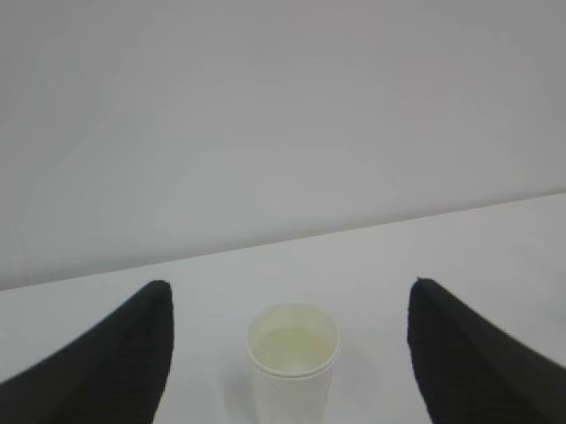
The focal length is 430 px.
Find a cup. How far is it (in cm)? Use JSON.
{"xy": [294, 337], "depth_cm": 36.4}
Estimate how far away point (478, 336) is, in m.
0.09
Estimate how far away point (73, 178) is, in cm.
50.1
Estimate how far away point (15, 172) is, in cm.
47.8
